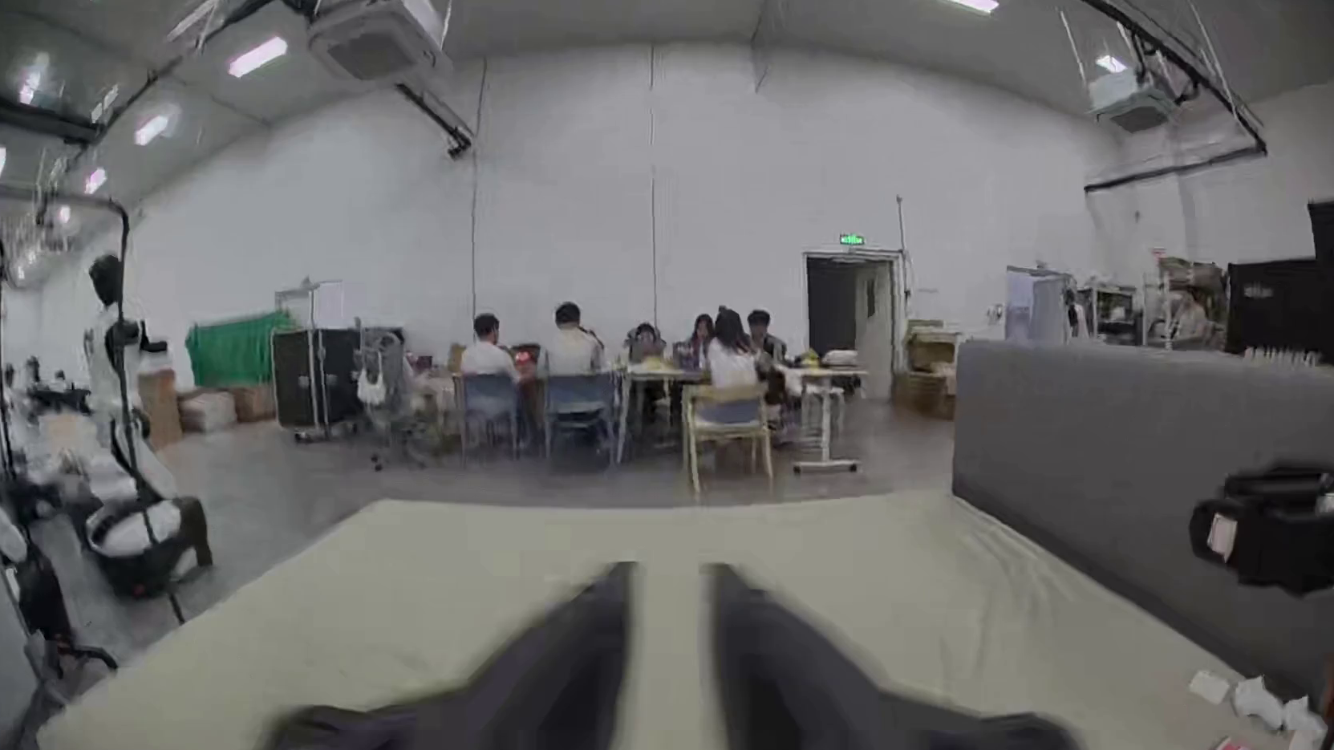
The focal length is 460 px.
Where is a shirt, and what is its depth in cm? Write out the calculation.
Pixel: (573, 351)
Endpoints: (542, 351), (602, 351)
Span in the image = 602 - 542 = 60 px
Physical span ≈ 43.6 cm
Distance from the camera = focal length · physical span / span in the image = 460 · 43.6 / 60 = 334.3 cm
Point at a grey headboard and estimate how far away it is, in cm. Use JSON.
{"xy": [1039, 407], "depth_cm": 91.4}
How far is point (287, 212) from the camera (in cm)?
571.4
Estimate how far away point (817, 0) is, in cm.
451.4
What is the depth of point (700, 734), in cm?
50.8
